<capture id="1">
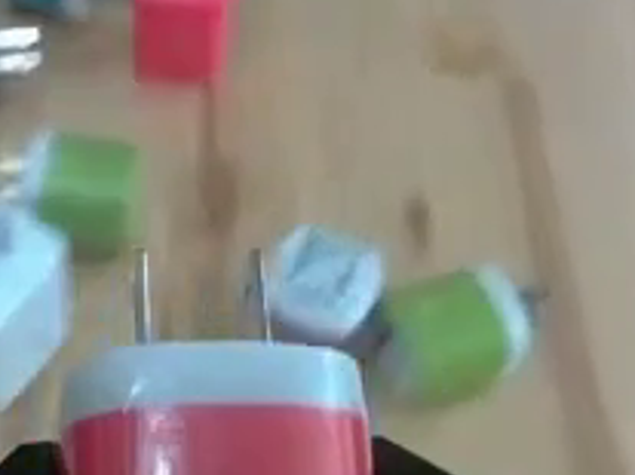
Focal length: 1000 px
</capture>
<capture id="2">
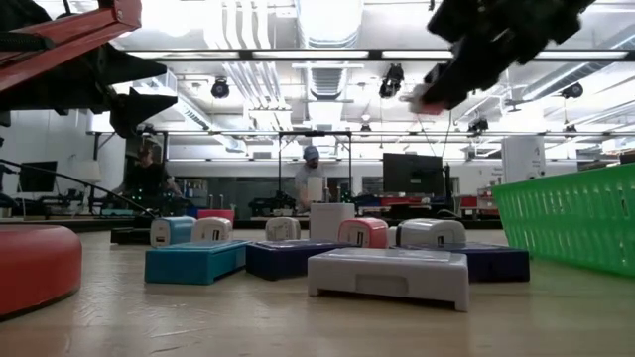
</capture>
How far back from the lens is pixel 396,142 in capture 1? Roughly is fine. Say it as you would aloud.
Thirty-six centimetres
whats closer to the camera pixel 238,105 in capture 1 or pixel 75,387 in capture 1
Pixel 75,387 in capture 1
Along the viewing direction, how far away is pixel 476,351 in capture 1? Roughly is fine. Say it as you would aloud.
Twenty-nine centimetres
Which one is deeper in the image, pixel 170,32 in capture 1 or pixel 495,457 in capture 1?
Pixel 170,32 in capture 1
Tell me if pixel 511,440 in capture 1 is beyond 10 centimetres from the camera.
Yes
